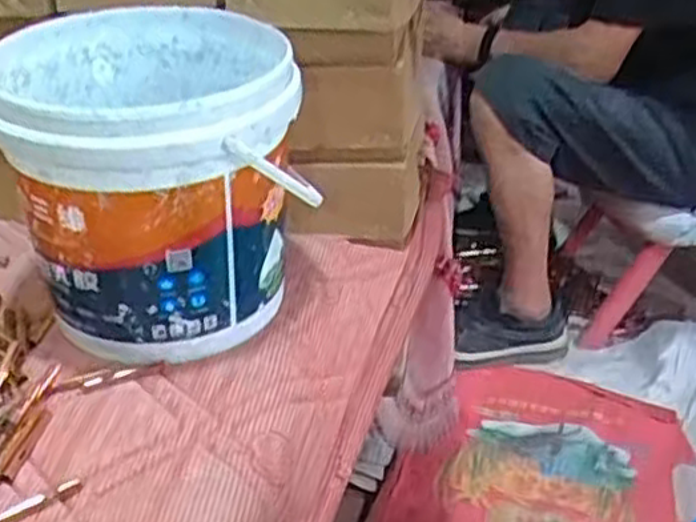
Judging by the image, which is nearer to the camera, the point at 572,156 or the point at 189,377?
the point at 189,377

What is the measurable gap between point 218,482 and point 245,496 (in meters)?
0.02

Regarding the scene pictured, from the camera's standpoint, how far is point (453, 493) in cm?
116.1

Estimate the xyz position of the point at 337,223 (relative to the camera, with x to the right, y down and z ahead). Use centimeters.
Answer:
(-1.0, -3.4, 77.6)

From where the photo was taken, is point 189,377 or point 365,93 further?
point 365,93

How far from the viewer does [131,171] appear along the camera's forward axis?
52.4cm

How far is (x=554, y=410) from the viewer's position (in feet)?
4.38

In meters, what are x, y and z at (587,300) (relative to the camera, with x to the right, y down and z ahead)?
(0.439, 0.072, 1.591)

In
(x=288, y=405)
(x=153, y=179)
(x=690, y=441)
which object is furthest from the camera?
(x=690, y=441)

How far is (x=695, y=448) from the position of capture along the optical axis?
1292mm

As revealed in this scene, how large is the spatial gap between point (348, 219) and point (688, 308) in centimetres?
117.9

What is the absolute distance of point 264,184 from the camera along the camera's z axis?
58.4 centimetres

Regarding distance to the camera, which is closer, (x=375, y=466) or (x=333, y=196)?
(x=333, y=196)

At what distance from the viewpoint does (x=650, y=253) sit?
1434 millimetres

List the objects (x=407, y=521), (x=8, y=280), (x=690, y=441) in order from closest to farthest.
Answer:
1. (x=8, y=280)
2. (x=407, y=521)
3. (x=690, y=441)

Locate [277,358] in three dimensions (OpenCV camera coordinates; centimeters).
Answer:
(-5.0, 6.9, 61.4)

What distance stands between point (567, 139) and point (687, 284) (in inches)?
23.24

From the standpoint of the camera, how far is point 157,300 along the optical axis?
0.59 meters

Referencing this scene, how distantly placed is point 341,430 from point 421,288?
6.83 inches

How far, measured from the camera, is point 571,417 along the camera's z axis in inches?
52.01

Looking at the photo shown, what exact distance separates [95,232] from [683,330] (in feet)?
4.00

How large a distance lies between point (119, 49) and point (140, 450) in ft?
1.02

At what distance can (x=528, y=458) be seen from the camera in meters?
1.22
